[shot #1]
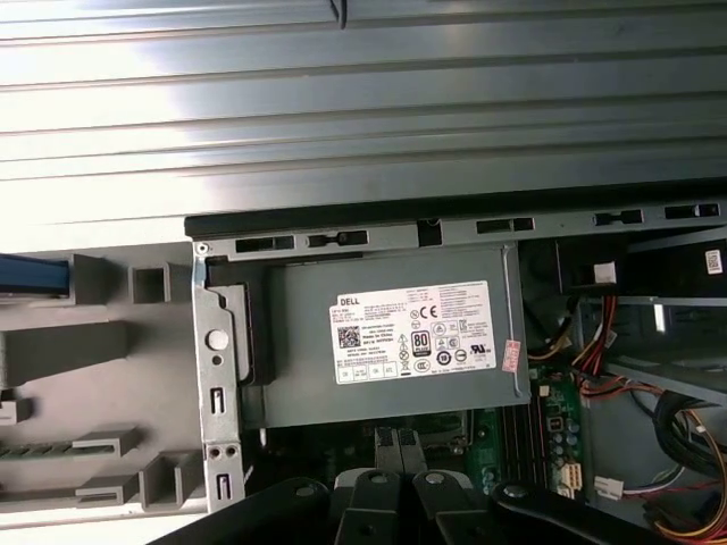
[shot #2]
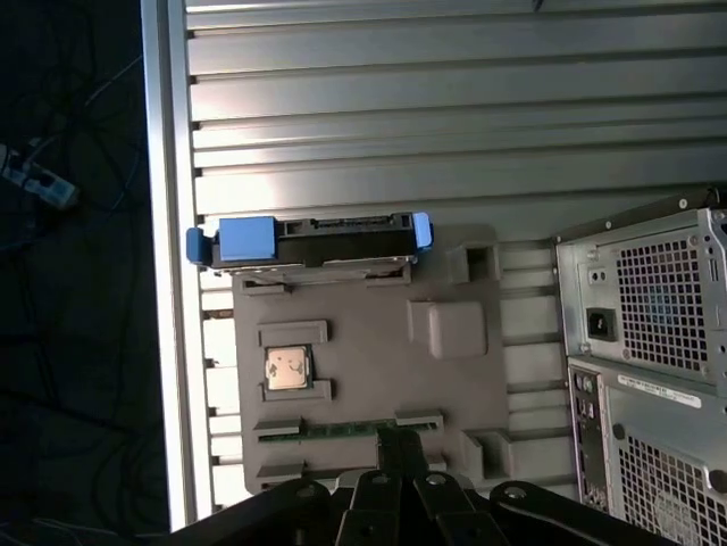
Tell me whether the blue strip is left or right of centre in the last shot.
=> left
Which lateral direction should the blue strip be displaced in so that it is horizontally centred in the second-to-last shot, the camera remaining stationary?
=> right
